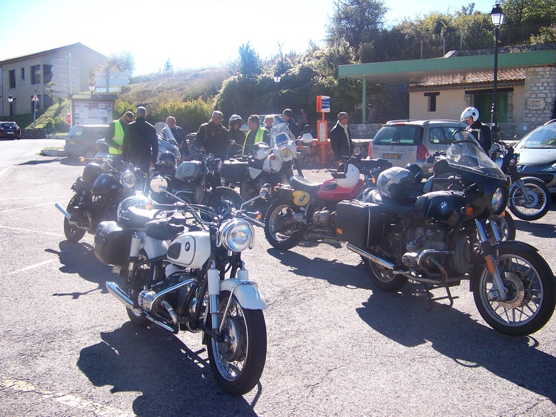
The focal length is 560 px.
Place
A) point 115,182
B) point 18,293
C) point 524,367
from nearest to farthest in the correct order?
1. point 524,367
2. point 18,293
3. point 115,182

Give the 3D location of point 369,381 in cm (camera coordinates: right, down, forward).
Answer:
(62, 118, 379)

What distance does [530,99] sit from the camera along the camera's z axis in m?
23.8

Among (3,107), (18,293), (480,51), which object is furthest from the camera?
(3,107)

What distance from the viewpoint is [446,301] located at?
5.66 meters

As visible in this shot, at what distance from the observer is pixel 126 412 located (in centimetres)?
340

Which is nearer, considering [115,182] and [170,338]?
[170,338]

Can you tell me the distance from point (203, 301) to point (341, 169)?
398 centimetres

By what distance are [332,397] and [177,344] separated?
57.7 inches

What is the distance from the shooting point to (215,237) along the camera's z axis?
3.77m

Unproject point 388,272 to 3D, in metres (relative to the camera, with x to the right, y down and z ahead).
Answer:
(1.17, 0.68, 5.87)

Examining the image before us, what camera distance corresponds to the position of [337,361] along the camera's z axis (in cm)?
413

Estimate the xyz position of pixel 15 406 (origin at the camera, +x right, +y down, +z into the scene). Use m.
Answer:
(-1.63, 1.23, 3.45)

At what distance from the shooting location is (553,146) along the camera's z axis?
11469mm

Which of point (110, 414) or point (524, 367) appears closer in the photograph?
point (110, 414)

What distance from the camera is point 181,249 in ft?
12.9

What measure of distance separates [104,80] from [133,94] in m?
27.4

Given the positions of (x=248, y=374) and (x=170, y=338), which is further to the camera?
(x=170, y=338)

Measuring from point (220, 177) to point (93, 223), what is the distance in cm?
302

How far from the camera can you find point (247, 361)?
343 centimetres

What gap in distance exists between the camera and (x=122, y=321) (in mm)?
4988

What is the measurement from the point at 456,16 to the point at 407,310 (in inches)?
1679

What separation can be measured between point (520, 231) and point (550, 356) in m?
5.01
